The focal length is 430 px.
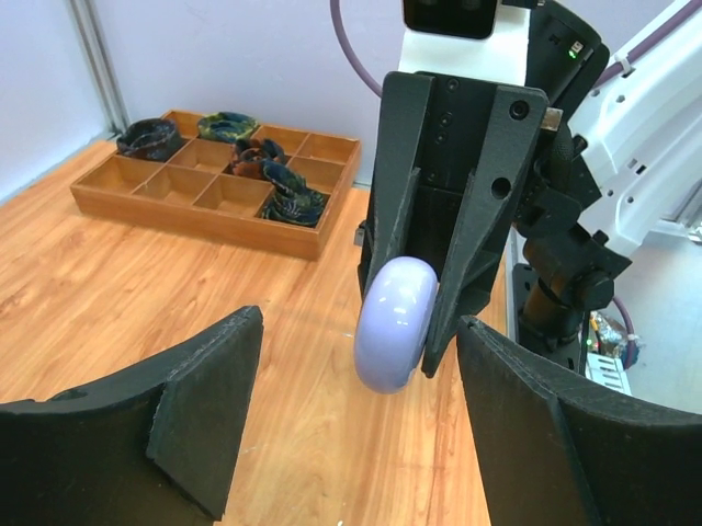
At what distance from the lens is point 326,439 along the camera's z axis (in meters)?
0.39

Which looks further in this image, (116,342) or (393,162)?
(116,342)

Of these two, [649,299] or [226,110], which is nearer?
[649,299]

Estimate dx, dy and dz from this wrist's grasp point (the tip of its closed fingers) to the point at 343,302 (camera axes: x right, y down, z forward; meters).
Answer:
(-0.016, 0.025, 0.367)

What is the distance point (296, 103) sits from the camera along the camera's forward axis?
0.73m

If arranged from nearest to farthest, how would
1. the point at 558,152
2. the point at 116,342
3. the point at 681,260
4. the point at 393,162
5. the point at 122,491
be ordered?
1. the point at 122,491
2. the point at 393,162
3. the point at 558,152
4. the point at 116,342
5. the point at 681,260

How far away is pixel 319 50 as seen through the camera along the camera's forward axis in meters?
0.66

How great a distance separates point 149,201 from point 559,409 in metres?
0.58

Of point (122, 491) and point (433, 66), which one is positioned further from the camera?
point (433, 66)

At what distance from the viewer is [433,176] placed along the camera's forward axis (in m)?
0.21

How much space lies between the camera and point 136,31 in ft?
2.31

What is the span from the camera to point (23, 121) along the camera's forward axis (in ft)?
2.12

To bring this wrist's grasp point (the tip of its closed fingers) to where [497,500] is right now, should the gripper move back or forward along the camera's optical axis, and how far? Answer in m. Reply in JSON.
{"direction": "back", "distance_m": 0.048}

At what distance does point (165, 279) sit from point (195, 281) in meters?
0.04

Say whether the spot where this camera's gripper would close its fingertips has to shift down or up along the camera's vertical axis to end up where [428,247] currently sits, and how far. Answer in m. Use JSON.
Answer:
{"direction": "up", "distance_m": 0.029}

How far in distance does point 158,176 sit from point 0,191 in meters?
0.25

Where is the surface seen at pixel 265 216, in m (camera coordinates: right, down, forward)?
(-0.121, -0.066, 0.564)

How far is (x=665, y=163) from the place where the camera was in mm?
351

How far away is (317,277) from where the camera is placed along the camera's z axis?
544 millimetres

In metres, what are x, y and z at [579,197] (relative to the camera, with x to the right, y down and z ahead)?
(0.166, -0.052, 0.318)

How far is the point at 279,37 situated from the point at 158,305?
1.476 feet

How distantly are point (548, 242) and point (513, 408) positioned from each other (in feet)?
1.18

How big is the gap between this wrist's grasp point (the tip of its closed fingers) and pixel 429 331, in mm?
29

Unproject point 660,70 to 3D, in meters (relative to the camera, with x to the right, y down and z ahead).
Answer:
(0.203, -0.132, 0.283)

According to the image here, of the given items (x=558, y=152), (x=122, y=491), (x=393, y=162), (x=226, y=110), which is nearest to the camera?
(x=122, y=491)

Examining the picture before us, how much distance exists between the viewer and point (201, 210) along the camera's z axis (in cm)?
54.8

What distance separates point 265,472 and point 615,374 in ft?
1.24
